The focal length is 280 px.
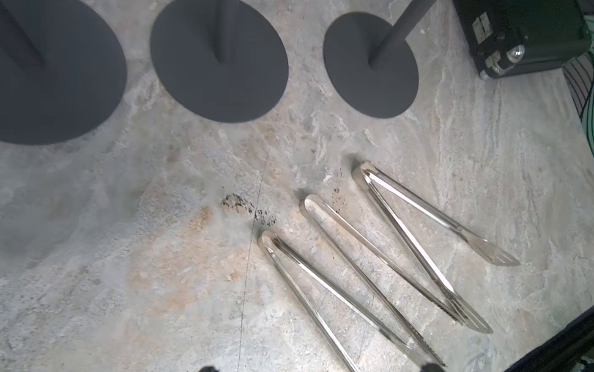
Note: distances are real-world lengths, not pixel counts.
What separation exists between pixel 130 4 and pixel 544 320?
63.6 cm

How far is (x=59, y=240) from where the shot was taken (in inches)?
9.87

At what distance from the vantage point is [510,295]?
1.194ft

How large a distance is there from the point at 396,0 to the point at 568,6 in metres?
0.293

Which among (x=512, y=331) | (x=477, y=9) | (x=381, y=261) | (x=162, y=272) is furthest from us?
(x=477, y=9)

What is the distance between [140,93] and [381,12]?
13.08 inches

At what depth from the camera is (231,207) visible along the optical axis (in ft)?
0.966

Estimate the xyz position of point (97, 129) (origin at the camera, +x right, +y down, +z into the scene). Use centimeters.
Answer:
(-18.0, -4.6, 28.0)

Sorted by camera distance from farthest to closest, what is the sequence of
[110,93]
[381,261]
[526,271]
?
[526,271]
[381,261]
[110,93]

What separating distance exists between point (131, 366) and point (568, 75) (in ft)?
2.850

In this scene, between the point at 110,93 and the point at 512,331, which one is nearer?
the point at 110,93

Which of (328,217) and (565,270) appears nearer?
(328,217)

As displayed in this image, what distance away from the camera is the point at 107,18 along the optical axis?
12.18 inches

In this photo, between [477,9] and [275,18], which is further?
[477,9]

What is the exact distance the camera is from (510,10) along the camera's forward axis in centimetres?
41.0

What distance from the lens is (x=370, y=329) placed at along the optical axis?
29.9 cm

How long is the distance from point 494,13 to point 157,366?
0.584 meters

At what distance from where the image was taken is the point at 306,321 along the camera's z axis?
0.935 feet

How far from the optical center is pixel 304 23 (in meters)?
0.377

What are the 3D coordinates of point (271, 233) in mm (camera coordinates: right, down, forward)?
(-24, 45, 281)

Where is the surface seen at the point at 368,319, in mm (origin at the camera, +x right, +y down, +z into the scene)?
(80, 139, 300)

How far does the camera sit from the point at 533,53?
0.408m

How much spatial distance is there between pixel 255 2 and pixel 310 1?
7.4 cm
